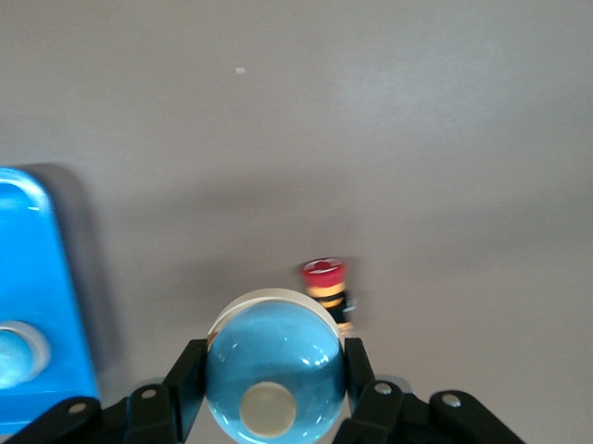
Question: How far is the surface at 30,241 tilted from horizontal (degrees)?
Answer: 1 degree

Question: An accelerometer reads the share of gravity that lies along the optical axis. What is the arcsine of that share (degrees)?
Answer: 78 degrees

